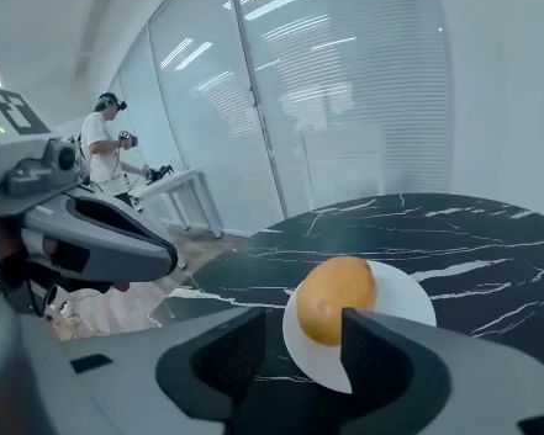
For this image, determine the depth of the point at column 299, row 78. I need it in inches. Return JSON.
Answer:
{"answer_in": 35.0}
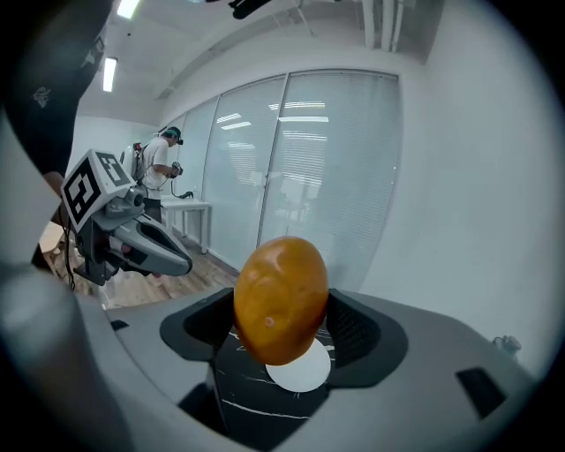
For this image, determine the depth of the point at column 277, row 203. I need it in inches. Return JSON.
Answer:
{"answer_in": 49.6}
